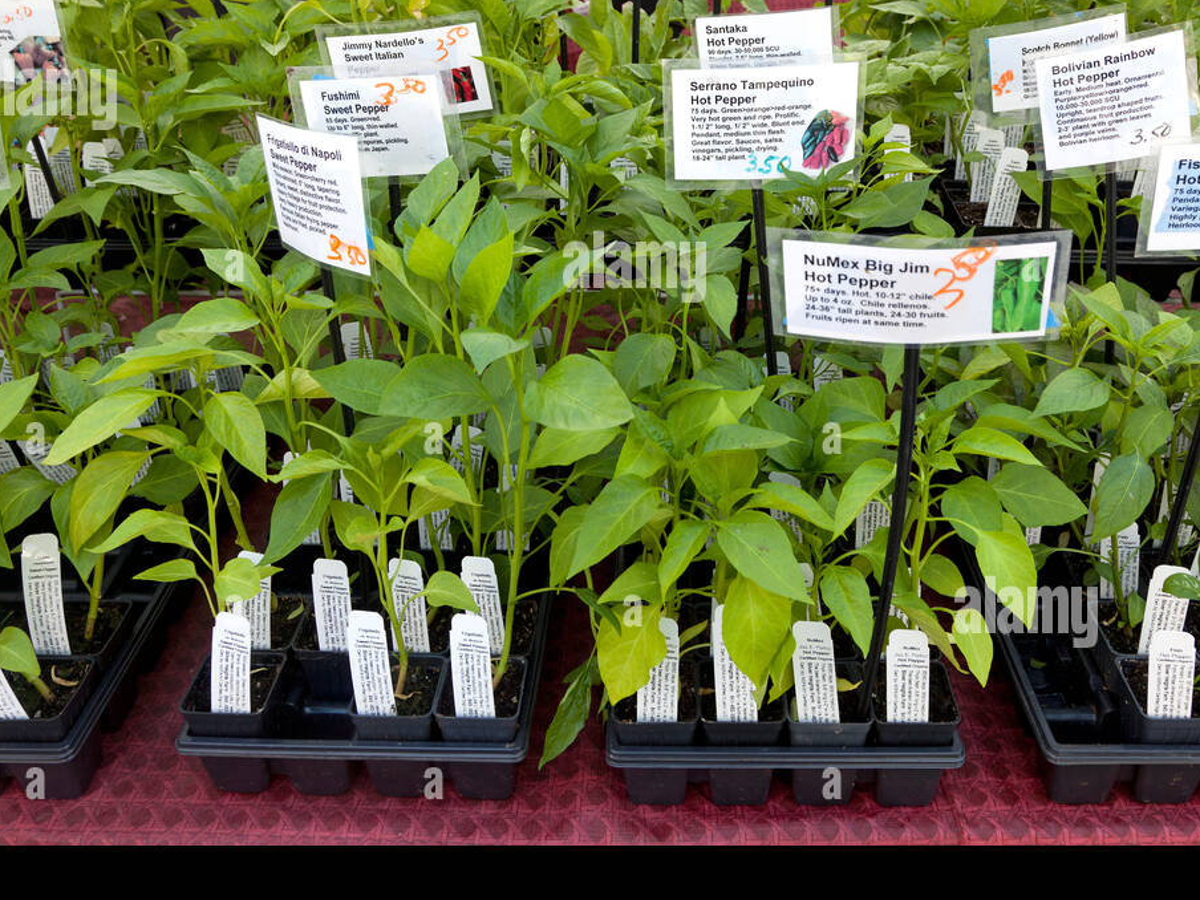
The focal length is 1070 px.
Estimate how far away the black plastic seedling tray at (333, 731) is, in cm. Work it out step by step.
Edges: (177, 750), (542, 665)
Actual size ≈ 38.9 cm
Size in the image = sqrt((542 - 177)^2 + (750 - 665)^2) = 375 px
Depth = focal length * actual size / size in the image = 1070 * 38.9 / 375 = 111.0 cm
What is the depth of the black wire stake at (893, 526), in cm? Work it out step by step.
Edges: (916, 344), (869, 702)
Actual size ≈ 31.8 cm
Size in the image = sqrt((916 - 869)^2 + (702 - 344)^2) = 361 px
Depth = focal length * actual size / size in the image = 1070 * 31.8 / 361 = 94.3 cm
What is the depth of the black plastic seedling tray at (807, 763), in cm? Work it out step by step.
Edges: (609, 765), (956, 707)
Actual size ≈ 35.6 cm
Size in the image = sqrt((956 - 609)^2 + (765 - 707)^2) = 352 px
Depth = focal length * actual size / size in the image = 1070 * 35.6 / 352 = 108.2 cm
